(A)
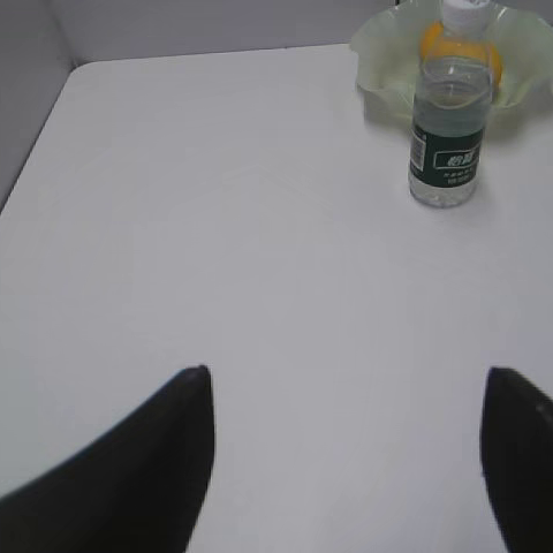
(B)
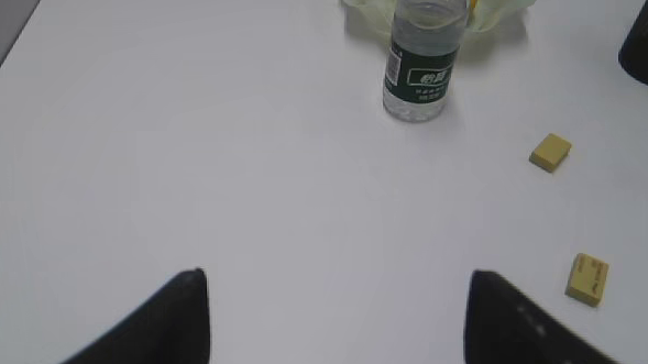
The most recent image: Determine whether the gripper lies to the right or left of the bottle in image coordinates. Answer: left
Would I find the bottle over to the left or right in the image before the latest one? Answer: right
